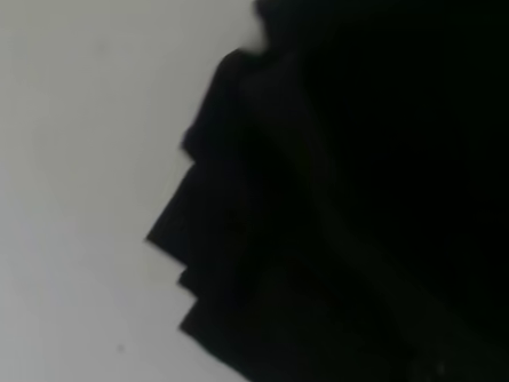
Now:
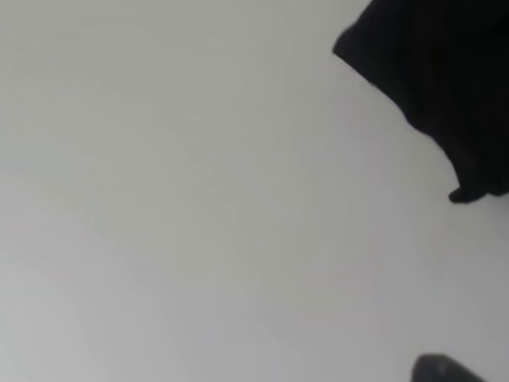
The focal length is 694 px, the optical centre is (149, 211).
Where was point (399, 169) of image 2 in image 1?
[160, 378]
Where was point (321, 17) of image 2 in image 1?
[32, 173]
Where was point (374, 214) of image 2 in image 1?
out of view
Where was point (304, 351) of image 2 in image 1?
out of view
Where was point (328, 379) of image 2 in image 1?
out of view
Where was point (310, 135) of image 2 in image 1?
[40, 344]
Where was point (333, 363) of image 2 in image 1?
out of view
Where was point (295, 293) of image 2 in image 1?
out of view
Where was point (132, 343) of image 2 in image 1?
out of view
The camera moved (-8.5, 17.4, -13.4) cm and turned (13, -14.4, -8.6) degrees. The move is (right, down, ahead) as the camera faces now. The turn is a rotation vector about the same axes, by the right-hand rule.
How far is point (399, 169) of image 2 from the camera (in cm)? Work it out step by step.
Same point in image 1: (160, 378)
Lens distortion: small
Corrected for the turn = (160, 378) rotated by (-13, 14.4, 8.6) degrees = (306, 581)
Shift in y = 581 − 169 = 412 px
Pixels from centre = 581 − 211 = 370 px
Depth = (focal length × move down − pixels from centre × move ahead) ÷ shift = (694 × 17.4 − 370 × (-13.4)) ÷ 412 = (12075.6 − (-4958)) ÷ 412 = 17033.6 ÷ 412 = 41.3 cm
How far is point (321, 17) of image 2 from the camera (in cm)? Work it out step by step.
Same point in image 1: (32, 173)
Lens distortion: small
Corrected for the turn = (32, 173) rotated by (-13, 14.4, 8.6) degrees = (202, 328)
Shift in y = 328 − 17 = 311 px
Pixels from centre = 328 − 211 = 117 px
Depth = (focal length × move down − pixels from centre × move ahead) ÷ shift = (694 × 17.4 − 117 × (-13.4)) ÷ 311 = (12075.6 − (-1567.8)) ÷ 311 = 13643.4 ÷ 311 = 43.9 cm
